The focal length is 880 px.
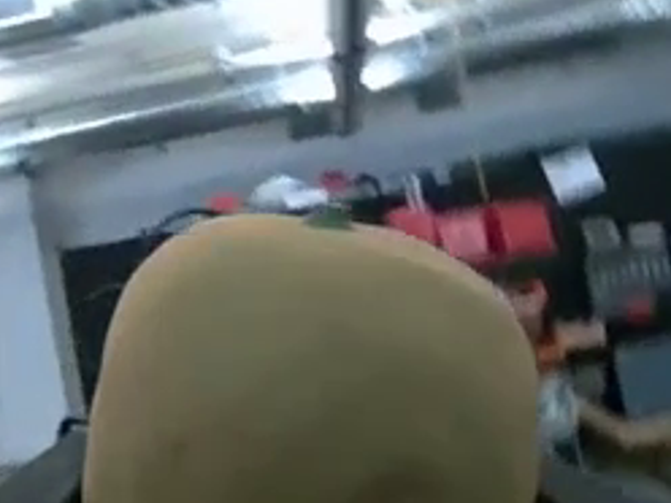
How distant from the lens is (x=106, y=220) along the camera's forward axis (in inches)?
197.74

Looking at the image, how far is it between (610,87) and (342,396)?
5.026 metres

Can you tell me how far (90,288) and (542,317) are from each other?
315.6 centimetres

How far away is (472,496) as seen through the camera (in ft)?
0.280

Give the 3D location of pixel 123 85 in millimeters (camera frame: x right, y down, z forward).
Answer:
(-1150, -889, 4619)

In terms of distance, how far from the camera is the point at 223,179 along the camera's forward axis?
4983 mm

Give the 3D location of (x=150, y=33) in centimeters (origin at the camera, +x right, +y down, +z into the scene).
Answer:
(-92.1, -106.3, 425.7)

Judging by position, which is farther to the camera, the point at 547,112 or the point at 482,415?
the point at 547,112

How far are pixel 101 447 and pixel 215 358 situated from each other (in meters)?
0.016

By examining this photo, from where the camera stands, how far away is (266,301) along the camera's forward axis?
8.6cm

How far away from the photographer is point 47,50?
423.2cm

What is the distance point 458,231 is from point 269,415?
219.9cm

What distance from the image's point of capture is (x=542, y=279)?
231.7 centimetres

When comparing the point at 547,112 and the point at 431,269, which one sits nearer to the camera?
the point at 431,269

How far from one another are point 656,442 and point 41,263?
3.923m

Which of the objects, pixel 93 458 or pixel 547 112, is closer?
pixel 93 458

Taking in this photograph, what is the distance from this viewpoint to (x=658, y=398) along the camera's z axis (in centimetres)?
222.2

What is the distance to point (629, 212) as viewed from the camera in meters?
4.527

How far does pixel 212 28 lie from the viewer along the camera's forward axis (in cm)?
430.1

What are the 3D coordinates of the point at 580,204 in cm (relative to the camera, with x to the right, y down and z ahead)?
(116.6, -21.9, 454.6)

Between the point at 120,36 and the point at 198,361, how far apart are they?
14.492 ft
